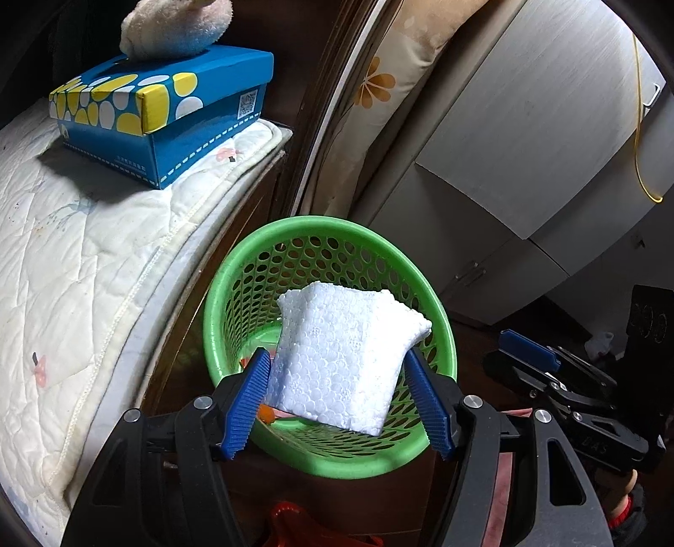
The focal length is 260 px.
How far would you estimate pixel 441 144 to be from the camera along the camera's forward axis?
0.44 m

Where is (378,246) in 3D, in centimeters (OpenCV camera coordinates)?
(5.3, -4.9, 31.6)

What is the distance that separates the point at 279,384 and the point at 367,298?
0.06 meters

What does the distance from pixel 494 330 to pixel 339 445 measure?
3.553 feet

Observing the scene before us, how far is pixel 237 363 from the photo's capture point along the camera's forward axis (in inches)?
15.08

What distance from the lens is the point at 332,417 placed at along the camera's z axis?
0.09m

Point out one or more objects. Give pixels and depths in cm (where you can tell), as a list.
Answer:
- green mesh basket [329, 235]
- blue tissue box [168, 113]: 11.2 cm
- white styrofoam block [346, 358]: 10.4 cm
- quilted mattress [76, 269]
- plush toy [172, 30]

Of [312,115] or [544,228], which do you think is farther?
[544,228]

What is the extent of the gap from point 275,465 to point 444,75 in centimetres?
103.8

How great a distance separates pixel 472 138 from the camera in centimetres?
40.0

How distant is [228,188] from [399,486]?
87.5cm

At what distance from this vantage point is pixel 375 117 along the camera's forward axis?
1.618ft

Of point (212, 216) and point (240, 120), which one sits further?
point (240, 120)

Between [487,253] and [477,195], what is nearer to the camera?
[477,195]

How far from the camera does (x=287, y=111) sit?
0.25m

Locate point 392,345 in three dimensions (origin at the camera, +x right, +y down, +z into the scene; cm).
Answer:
(2.5, 2.6, 10.9)

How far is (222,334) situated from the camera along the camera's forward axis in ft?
0.62

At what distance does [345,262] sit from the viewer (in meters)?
0.34
